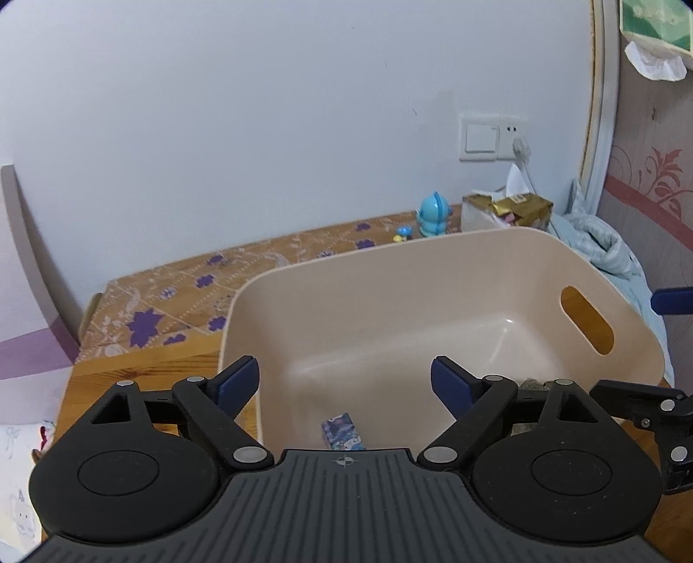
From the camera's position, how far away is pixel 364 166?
50.5 centimetres

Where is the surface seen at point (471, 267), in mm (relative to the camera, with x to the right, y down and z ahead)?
(122, -17, 297)

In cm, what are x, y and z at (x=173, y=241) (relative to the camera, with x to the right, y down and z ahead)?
(-29.4, -7.4, 49.1)

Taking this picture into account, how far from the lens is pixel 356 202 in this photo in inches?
21.31

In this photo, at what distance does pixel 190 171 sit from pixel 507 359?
0.497 meters

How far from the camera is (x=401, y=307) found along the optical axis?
0.309m

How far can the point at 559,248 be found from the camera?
0.852 feet

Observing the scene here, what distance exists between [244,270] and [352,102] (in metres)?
0.304

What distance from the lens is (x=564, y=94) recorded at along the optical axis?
0.486 meters

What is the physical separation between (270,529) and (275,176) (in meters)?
0.495

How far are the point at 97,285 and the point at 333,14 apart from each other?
62.1 cm

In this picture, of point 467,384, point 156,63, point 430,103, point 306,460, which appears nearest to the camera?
point 306,460

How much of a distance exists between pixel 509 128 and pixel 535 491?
2.111ft

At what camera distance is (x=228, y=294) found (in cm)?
42.9

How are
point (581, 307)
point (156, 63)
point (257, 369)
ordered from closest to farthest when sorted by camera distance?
point (257, 369), point (581, 307), point (156, 63)

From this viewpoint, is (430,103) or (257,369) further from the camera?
(430,103)

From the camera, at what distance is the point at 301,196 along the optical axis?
0.510 metres

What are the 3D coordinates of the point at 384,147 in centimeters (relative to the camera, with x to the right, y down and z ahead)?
(6.3, -22.4, 49.4)

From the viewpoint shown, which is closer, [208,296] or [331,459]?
[331,459]

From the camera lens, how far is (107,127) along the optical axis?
0.345 meters

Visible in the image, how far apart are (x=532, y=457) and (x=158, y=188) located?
0.539 metres

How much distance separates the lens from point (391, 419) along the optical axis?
0.269 m

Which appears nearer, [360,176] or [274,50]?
[274,50]
